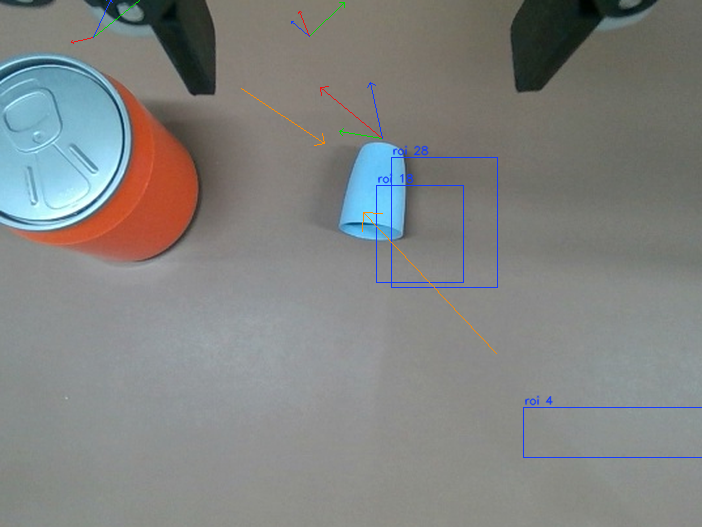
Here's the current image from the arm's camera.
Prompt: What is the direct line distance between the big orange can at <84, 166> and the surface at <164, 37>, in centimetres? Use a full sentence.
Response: The 3D distance between the big orange can at <84, 166> and the surface at <164, 37> comes to 39.1 centimeters.

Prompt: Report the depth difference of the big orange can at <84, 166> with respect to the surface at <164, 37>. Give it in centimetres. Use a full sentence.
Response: The offset in depth of the big orange can at <84, 166> relative to the surface at <164, 37> is 33.5 centimeters.

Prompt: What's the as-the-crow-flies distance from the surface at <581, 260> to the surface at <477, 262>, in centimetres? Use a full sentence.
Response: Between the surface at <581, 260> and the surface at <477, 262>, the distance is 13.4 centimeters.

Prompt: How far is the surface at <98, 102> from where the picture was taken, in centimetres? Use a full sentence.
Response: Measured from the camera, the surface at <98, 102> is 45.4 centimeters away.

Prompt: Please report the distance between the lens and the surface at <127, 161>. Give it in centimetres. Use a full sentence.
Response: In this image, the depth of the surface at <127, 161> is roughly 45.4 centimeters.

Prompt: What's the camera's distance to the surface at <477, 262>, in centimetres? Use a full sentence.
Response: The surface at <477, 262> lies at roughly 66.1 centimeters from the camera.

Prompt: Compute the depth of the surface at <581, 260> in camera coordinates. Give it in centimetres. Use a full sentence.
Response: In camera coordinates, the surface at <581, 260> has a depth of 66.5 centimeters.

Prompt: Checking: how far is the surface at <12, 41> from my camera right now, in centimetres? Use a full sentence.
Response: The surface at <12, 41> lies at roughly 66.6 centimeters from the camera.

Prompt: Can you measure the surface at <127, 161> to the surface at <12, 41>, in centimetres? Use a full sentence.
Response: The surface at <127, 161> and the surface at <12, 41> are 39.2 centimeters apart.

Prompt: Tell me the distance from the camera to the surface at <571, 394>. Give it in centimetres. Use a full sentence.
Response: The depth of the surface at <571, 394> is 64.7 centimeters.

